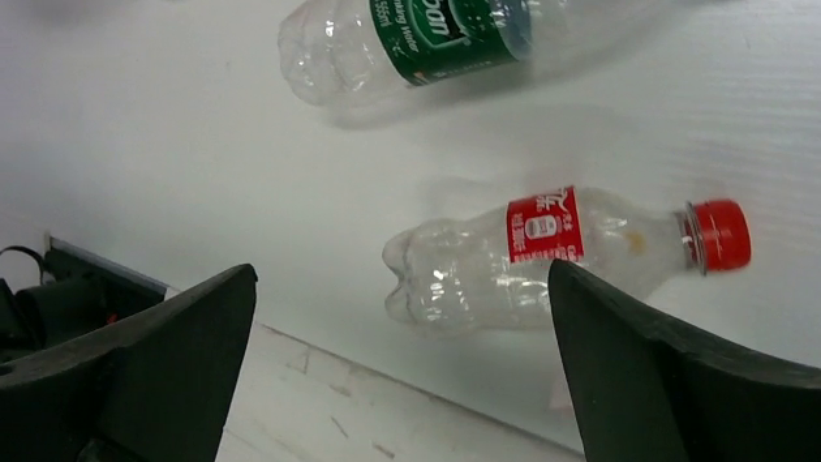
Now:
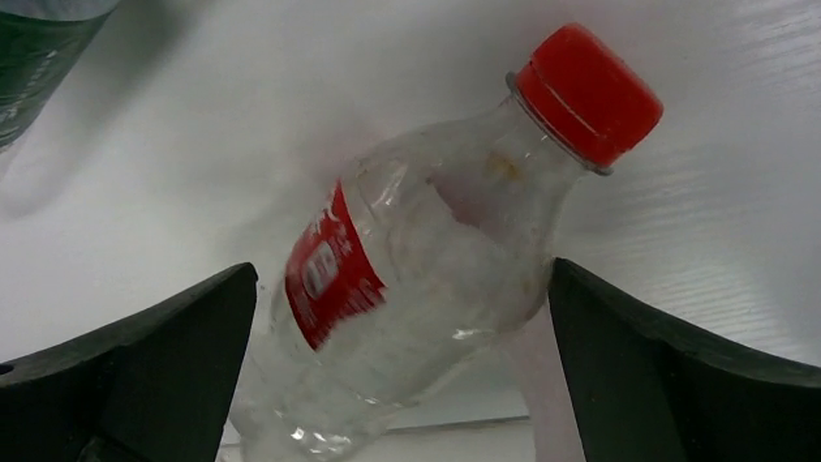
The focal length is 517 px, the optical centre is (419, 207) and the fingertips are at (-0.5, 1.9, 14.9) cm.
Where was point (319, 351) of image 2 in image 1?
[514, 263]
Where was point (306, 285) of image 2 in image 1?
[527, 228]
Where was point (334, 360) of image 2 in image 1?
[518, 274]
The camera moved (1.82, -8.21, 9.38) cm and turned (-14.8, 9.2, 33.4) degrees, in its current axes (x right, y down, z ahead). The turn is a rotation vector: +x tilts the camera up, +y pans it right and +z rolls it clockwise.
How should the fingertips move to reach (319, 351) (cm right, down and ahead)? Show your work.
Same point in image 1: (514, 263)
Lens distortion: small
Corrected for the turn = (514, 263) rotated by (14.8, -9.2, -33.4) degrees = (412, 98)
Disparity in y = 98 - 351 = -253 px
Pixels from centre = 98 - 207 = -109 px
Depth = (focal length * move down - pixels from centre * move ahead) / disparity = (517 * (-8.21) - (-109) * 9.38) / (-253) = (-4244.57 - (-1022.42)) / (-253) = -3222.15 / (-253) = 12.7 cm
Right of the camera = (x - centre x) * depth / focal length = (319 - 419) * 12.7 / 517 = -2.5 cm
Down from the camera = (y - centre y) * depth / focal length = (351 - 207) * 12.7 / 517 = 3.5 cm
From the fingertips = (right, down, depth) - fingertips = (-2.5, 3.5, 12.7) - (-0.5, 1.9, 14.9) = (-2.0, 1.6, -2.2) cm
Between the fingers? maybe
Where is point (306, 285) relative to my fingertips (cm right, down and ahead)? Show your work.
Same point in image 1: (527, 228)
Lens distortion: small
Corrected for the turn = (527, 228) rotated by (14.8, -9.2, -33.4) degrees = (404, 60)
Disparity in y = 60 - 285 = -225 px
Pixels from centre = 60 - 207 = -147 px
Depth = (focal length * move down - pixels from centre * move ahead) / disparity = (517 * (-8.21) - (-147) * 9.38) / (-225) = (-4244.57 - (-1378.86)) / (-225) = -2865.71 / (-225) = 12.7 cm
Right of the camera = (x - centre x) * depth / focal length = (306 - 419) * 12.7 / 517 = -2.8 cm
Down from the camera = (y - centre y) * depth / focal length = (285 - 207) * 12.7 / 517 = 1.9 cm
From the fingertips = (right, down, depth) - fingertips = (-2.8, 1.9, 12.7) - (-0.5, 1.9, 14.9) = (-2.3, 0.0, -2.2) cm
Between the fingers? maybe
